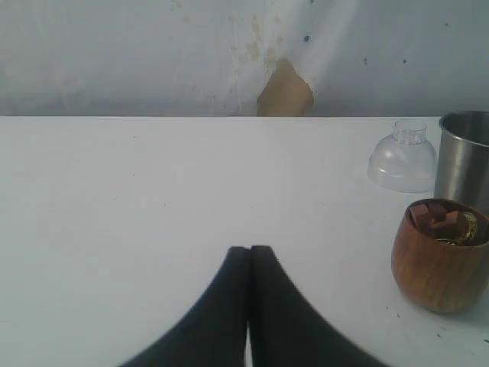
How far laterally do the gripper fingers have to travel to be aligned with the wooden cup located at (x=444, y=277)? Use a full sentence.
Relative to the jaws, the side-to-side position of the wooden cup located at (x=444, y=277) is 151 millimetres right.

how far is the wooden cup located at (x=444, y=277) off the gripper line vertically in the hand cam
Use a full sentence.
The gripper's vertical error to the wooden cup located at (x=444, y=277), expressed in its own frame, is 108 millimetres down.

What is the forward (approach-axis) distance from the jaw tips to the wooden cup located at (x=444, y=277)? Use a full sentence.
The axial distance from the jaws to the wooden cup located at (x=444, y=277) is 141 millimetres.

